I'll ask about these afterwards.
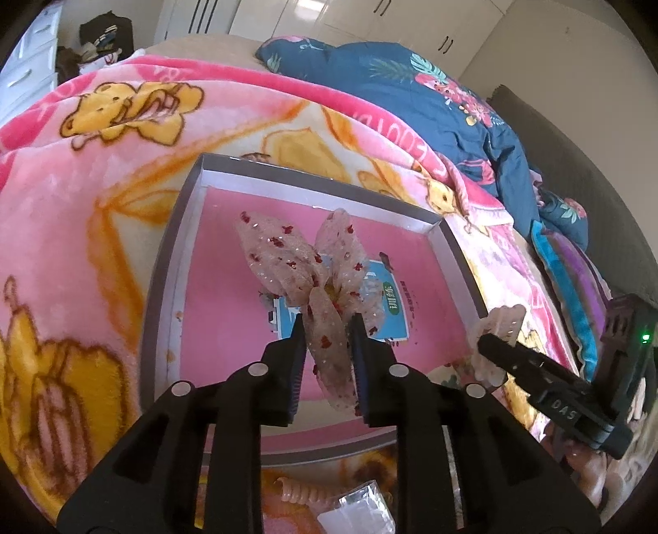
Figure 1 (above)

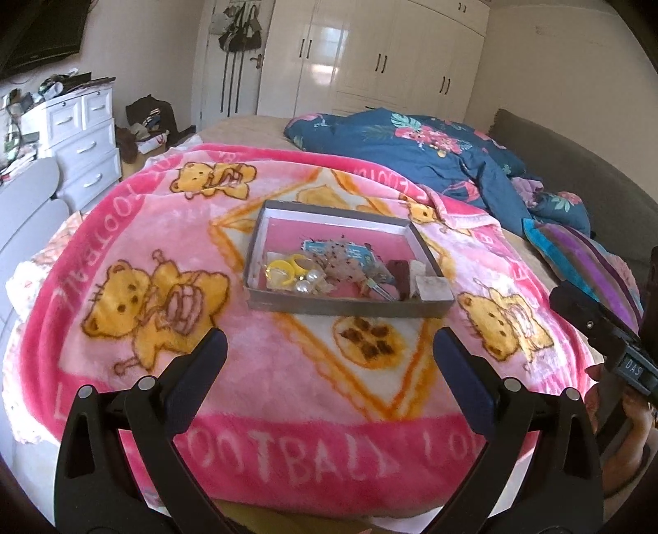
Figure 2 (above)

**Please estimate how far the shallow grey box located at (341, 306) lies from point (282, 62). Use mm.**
2684

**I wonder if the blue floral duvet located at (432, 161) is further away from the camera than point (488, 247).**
yes

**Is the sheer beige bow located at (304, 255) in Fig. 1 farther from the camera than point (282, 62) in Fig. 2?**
no

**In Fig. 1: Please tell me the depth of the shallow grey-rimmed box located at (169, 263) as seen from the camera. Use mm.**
141

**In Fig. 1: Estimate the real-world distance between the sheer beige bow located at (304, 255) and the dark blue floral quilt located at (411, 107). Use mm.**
458

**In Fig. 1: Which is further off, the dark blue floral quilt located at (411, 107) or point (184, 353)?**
dark blue floral quilt located at (411, 107)

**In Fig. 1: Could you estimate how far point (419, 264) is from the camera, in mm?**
290

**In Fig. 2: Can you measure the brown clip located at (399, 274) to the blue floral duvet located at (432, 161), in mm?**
471

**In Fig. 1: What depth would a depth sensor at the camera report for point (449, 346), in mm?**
234

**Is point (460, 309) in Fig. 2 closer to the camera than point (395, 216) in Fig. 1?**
no

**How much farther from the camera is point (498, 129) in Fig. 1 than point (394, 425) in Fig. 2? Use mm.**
246

